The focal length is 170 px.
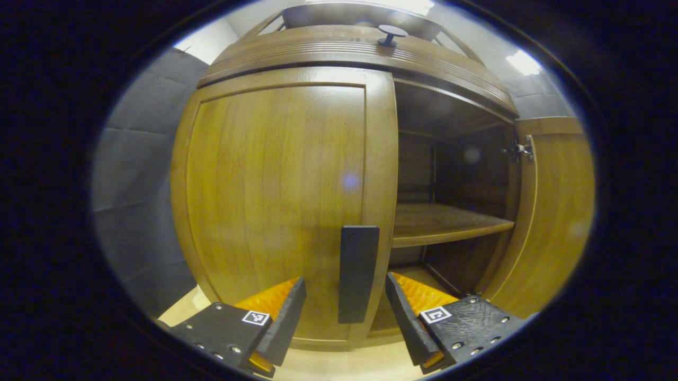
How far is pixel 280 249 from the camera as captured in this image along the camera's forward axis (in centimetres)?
14.9

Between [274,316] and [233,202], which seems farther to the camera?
[233,202]

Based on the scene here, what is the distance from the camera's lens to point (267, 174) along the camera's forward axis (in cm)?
14.0

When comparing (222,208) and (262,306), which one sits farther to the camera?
(222,208)

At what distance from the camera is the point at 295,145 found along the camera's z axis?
13.8cm

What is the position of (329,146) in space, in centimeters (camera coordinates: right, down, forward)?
(-0.7, -4.6, 13.9)

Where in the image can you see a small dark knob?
(392, 33)

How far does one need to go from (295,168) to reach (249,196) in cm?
5.3

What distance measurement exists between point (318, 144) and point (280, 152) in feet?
0.109

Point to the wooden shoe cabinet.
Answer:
(339, 50)

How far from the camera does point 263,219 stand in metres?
0.145

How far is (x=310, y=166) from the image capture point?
0.462 feet

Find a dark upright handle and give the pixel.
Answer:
(358, 273)

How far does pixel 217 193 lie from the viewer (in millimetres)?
139

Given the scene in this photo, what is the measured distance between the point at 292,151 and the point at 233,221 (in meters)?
0.097

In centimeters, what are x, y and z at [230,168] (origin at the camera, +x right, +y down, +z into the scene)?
(-10.2, -2.7, 13.7)

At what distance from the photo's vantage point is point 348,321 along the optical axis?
127 mm

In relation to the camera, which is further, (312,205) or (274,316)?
(312,205)

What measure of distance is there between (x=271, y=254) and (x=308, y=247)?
1.53 inches

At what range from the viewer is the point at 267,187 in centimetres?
14.1
